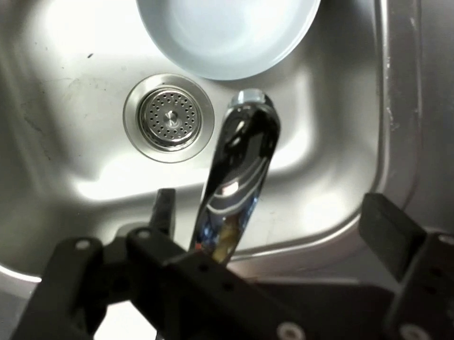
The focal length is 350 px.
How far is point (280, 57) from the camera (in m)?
0.344
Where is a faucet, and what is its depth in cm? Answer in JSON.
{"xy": [236, 174], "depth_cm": 15.9}
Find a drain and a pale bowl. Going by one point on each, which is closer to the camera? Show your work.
Drain: pixel (169, 118), depth: about 44.5 cm
Pale bowl: pixel (228, 38), depth: about 39.7 cm
Comparison: 39.7 < 44.5
Answer: pale bowl
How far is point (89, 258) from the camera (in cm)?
10.1
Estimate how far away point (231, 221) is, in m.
0.172
